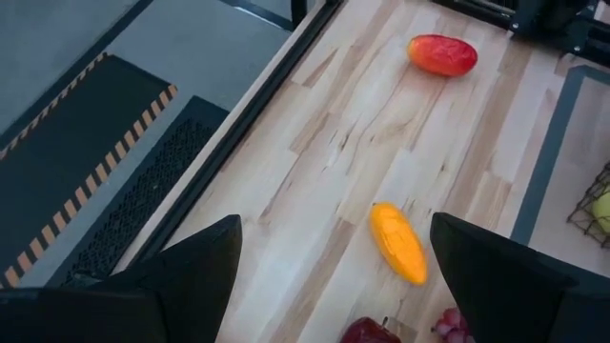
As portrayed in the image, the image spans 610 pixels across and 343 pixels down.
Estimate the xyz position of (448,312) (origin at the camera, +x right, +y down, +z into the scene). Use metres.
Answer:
(0.168, 0.165, 0.366)

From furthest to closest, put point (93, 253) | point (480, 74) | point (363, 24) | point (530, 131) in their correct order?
point (93, 253) → point (363, 24) → point (480, 74) → point (530, 131)

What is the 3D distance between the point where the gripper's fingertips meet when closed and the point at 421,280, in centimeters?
33.5

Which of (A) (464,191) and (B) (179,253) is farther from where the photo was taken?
(A) (464,191)

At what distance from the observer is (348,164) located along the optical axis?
0.488m

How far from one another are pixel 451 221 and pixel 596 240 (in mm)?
510

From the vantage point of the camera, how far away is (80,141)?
1491 mm

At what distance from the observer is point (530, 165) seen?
1.584 ft

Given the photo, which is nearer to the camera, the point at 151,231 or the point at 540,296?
the point at 540,296

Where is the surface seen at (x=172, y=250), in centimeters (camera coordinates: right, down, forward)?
(-3.4, 1.9, 7.7)

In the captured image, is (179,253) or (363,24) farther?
(363,24)

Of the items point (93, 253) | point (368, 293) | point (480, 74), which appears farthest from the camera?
point (93, 253)

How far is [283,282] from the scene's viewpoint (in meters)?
0.426

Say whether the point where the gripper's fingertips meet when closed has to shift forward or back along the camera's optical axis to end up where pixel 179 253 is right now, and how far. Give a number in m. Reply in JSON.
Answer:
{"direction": "back", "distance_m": 0.035}

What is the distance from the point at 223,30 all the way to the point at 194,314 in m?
1.936

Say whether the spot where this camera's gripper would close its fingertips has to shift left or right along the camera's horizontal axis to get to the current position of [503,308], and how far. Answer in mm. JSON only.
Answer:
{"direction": "right", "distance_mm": 36}

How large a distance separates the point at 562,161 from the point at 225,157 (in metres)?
0.535

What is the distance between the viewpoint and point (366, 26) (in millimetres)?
591

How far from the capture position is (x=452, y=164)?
486mm

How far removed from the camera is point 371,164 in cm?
48.8

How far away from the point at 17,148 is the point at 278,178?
1702 mm

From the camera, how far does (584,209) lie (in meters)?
0.455

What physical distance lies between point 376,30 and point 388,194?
12.87 inches

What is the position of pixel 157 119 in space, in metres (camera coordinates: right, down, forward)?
(-0.748, -0.274, 1.528)

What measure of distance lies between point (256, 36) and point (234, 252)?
1839 millimetres

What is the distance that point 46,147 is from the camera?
1.484 m

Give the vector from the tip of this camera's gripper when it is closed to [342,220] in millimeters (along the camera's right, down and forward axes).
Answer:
(41, 49, 346)
